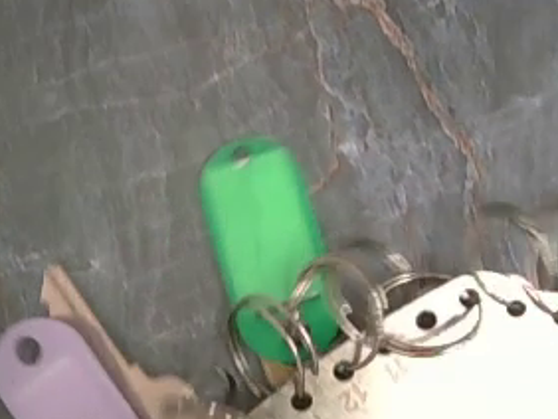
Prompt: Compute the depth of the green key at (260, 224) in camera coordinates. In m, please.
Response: Roughly 0.162 metres.

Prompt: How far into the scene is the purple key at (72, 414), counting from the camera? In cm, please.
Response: The purple key at (72, 414) sits about 16.1 centimetres away.

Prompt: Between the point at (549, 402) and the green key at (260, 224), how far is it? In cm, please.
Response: My estimate is 6.9 centimetres.

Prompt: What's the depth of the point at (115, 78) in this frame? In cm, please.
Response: Somewhere near 17.4 centimetres.

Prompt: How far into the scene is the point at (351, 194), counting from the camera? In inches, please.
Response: About 6.6 inches.

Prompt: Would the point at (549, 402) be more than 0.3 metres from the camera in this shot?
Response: No.

